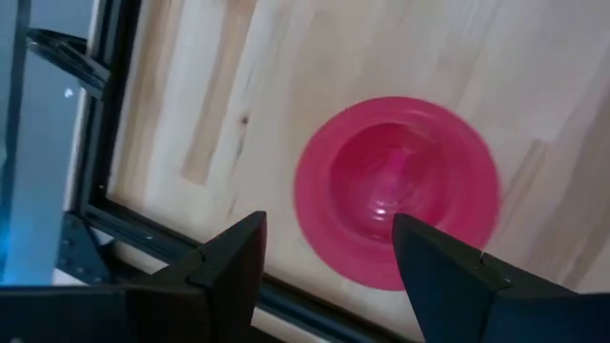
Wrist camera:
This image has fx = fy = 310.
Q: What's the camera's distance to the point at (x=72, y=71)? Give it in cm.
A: Close to 25.6 cm.
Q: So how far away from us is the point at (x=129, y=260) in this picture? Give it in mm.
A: The point at (x=129, y=260) sits about 287 mm away.
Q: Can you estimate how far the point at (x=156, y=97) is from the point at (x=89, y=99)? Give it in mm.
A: My estimate is 57 mm.
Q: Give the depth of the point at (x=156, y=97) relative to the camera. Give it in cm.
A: Roughly 26.3 cm from the viewpoint.
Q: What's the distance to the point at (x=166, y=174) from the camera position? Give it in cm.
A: Maybe 27.5 cm.
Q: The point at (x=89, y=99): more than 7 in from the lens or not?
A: Yes
